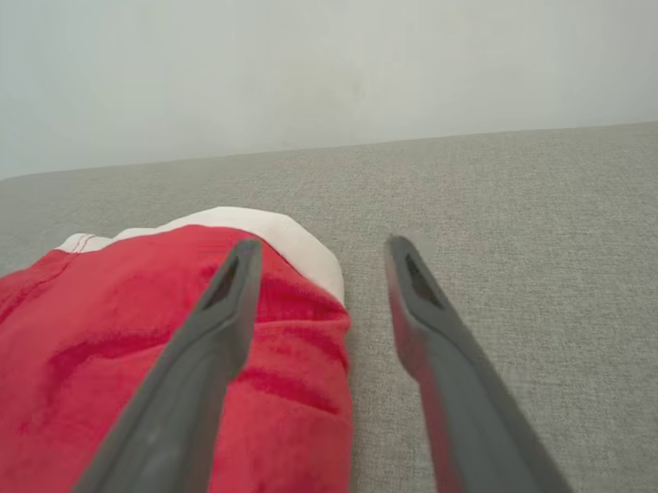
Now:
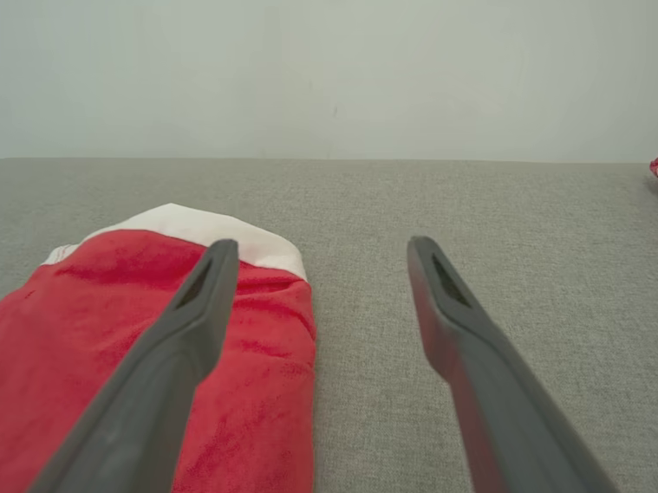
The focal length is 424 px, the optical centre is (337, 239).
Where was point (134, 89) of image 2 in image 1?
[149, 91]
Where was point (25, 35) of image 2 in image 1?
[38, 48]
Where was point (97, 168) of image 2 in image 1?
[109, 179]
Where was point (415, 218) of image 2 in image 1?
[443, 209]
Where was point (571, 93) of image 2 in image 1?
[625, 41]
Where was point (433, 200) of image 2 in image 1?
[464, 185]
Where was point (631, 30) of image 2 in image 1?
out of view
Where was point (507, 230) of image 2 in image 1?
[555, 215]
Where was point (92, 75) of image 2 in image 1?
[106, 82]
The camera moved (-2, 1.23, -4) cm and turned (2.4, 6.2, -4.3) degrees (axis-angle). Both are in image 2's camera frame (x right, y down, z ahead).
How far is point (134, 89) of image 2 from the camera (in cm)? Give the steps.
In image 1: (149, 91)
Lens distortion: small
With the camera's turn undone = (149, 91) rotated by (-2.4, -6.2, 4.3) degrees = (106, 87)
Parallax in x = 106 − 134 = -28 px
Pixels from centre = 106 − 337 = -231 px
Depth = (focal length × move right − pixels from centre × move ahead) / parallax = (424 × (-2) − (-231) × (-4)) / (-28) = (-848 − 924) / (-28) = -1772 / (-28) = 63.3 cm
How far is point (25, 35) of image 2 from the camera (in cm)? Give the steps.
In image 1: (38, 48)
Lens distortion: too large to triangulate
Depth ≈ 61.4 cm
